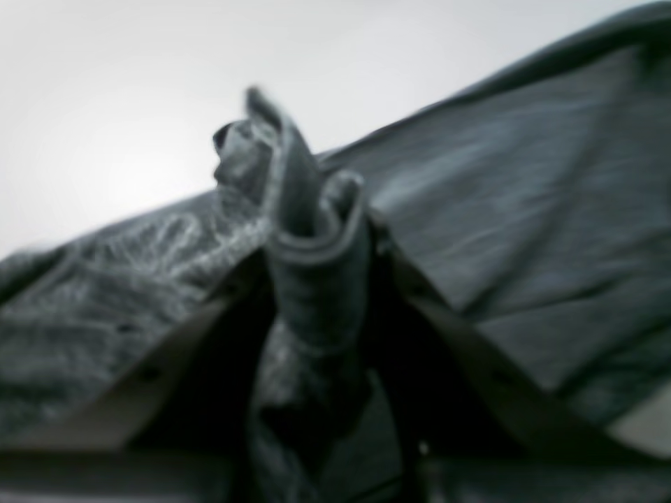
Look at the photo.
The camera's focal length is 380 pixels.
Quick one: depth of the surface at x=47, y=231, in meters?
0.169 m
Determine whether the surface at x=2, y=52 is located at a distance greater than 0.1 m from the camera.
yes
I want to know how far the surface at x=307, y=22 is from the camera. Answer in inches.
8.4 in
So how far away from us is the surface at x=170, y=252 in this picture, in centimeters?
16.1 cm
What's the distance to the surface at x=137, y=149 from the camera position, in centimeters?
18.4 cm
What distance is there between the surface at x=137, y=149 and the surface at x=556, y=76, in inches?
9.2 in
